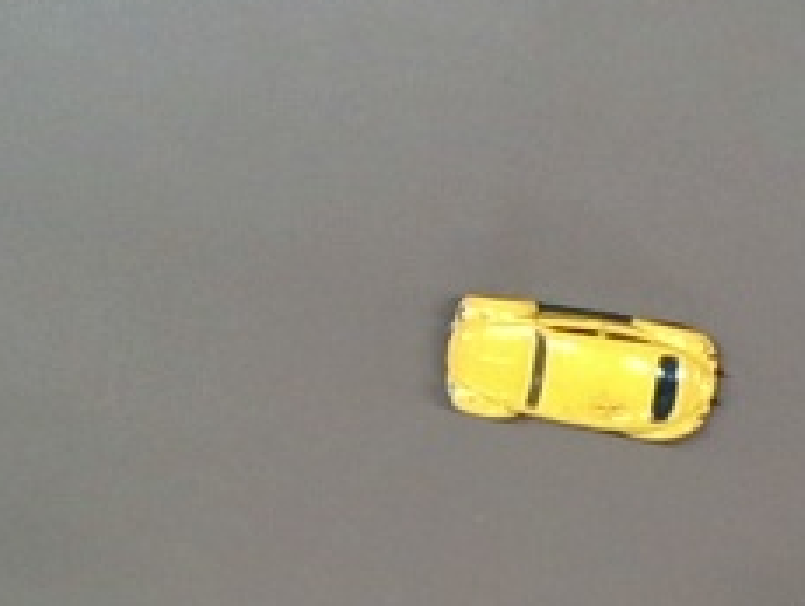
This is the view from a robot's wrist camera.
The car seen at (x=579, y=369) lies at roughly 0.514 m from the camera.
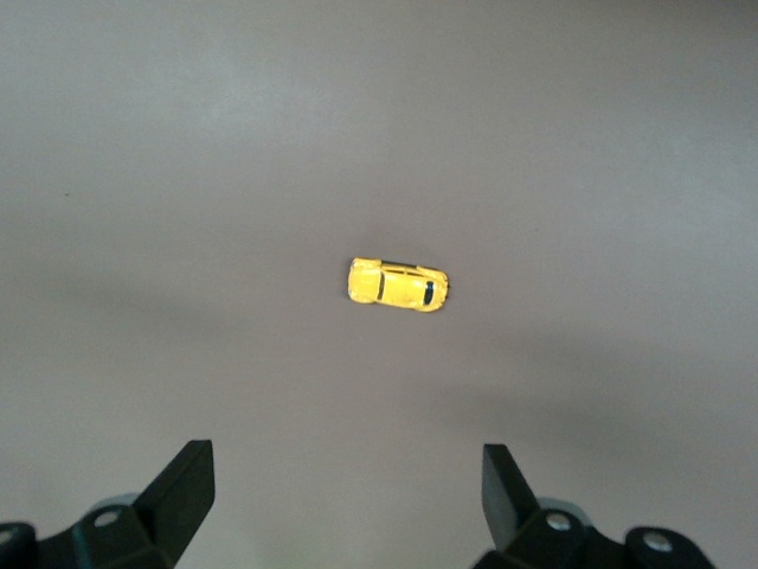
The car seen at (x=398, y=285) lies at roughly 0.469 m from the camera.
